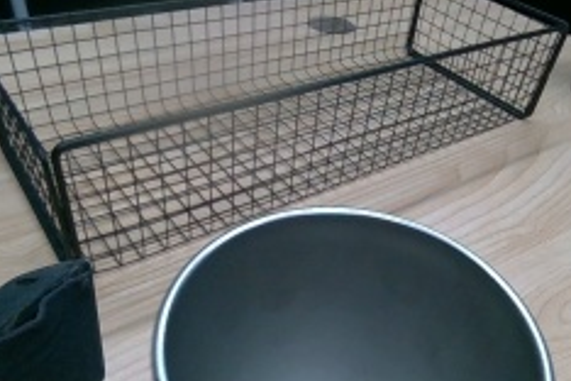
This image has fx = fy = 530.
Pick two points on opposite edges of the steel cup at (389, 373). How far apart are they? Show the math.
Real size ~ 8.2 cm
Endpoints: (154, 373), (552, 373)
Apparent size = 552 - 154 = 398 px
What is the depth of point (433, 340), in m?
0.154
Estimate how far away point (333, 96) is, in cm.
43.2
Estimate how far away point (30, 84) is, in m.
0.399
